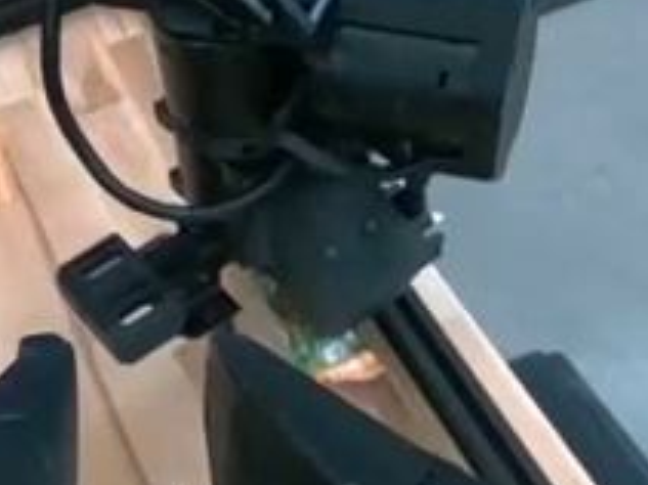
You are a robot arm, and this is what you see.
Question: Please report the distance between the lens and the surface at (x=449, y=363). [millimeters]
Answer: 489

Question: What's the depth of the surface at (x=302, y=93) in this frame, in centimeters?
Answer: 35.9

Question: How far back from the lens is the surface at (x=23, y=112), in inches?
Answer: 24.3

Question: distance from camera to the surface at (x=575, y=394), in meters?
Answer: 0.877

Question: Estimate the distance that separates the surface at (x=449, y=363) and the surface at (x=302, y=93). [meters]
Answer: 0.180

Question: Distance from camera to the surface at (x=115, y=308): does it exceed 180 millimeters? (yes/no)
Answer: Yes.

